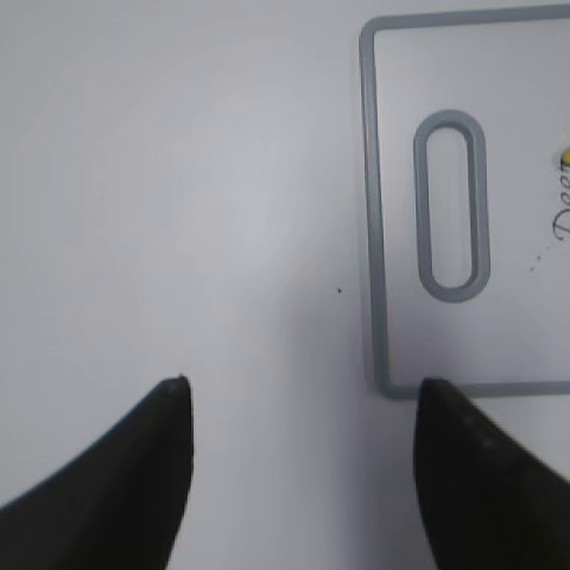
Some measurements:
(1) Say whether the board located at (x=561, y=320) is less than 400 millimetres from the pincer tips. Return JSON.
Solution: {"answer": true}
